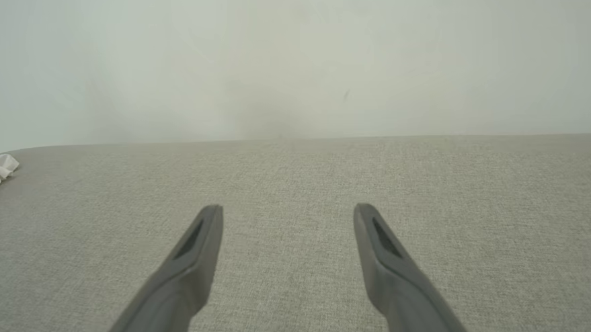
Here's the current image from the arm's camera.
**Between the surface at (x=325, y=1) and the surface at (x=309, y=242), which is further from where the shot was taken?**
the surface at (x=325, y=1)

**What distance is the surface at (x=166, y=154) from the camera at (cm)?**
38.3 centimeters

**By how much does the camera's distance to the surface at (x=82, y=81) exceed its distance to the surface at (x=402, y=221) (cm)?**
38.6 centimeters

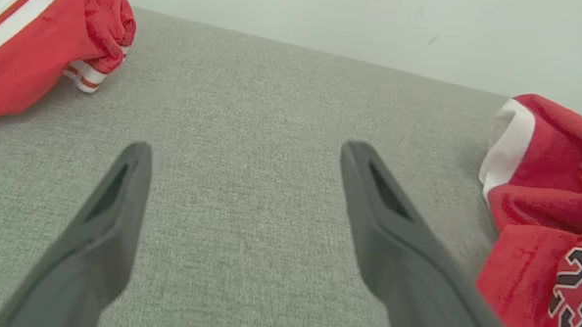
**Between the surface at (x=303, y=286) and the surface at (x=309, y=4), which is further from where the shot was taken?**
the surface at (x=309, y=4)

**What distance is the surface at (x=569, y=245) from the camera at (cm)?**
24.1 centimeters

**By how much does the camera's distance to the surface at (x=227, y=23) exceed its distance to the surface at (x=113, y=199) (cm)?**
51.8 centimeters

